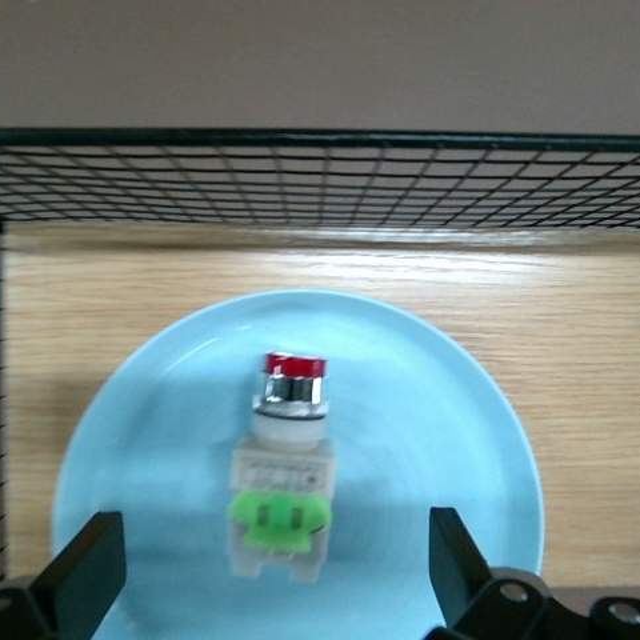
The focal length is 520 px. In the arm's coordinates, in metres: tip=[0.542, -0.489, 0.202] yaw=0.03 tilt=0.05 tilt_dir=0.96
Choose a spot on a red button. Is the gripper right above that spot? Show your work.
Red button: pixel (286, 460)
Where the gripper would land: (281, 500)
Gap right in the picture ≈ 0.001 m
Gap up in the picture ≈ 0.014 m
Picture right, in the arm's axes = (cos(yaw), sin(yaw)) = (cos(0.03), sin(0.03)) = (1.000, 0.030)
Picture up, in the arm's axes = (-sin(yaw), cos(yaw)) = (-0.030, 1.000)
Move = gap right × picture right + gap up × picture up = 0.001 × (1.000, 0.030) + 0.014 × (-0.030, 1.000) = (0.001, 0.014) m
Goal = tip + move = (0.542, -0.489) + (0.001, 0.014) = (0.543, -0.475) m
Distance to move = √(0.001² + 0.014²) = 0.014 m
Lined up (within 0.02 m)? 0.014 < 0.02, so yes
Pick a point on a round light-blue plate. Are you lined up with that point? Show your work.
Round light-blue plate: pixel (430, 426)
Where the gripper would land: (281, 500)
Gap right in the picture ≈ 0.059 m
Gap up in the picture ≈ 0.019 m
Picture right, in the arm's axes = (cos(yaw), sin(yaw)) = (cos(0.03), sin(0.03)) = (1.000, 0.030)
Picture up, in the arm's axes = (-sin(yaw), cos(yaw)) = (-0.030, 1.000)
Move = gap right × picture right + gap up × picture up = 0.059 × (1.000, 0.030) + 0.019 × (-0.030, 1.000) = (0.058, 0.021) m
Goal = tip + move = (0.542, -0.489) + (0.058, 0.021) = (0.600, -0.468) m
Distance to move = √(0.058² + 0.021²) = 0.062 m
Lined up (within 0.02 m)? 0.062 ≥ 0.02, so no
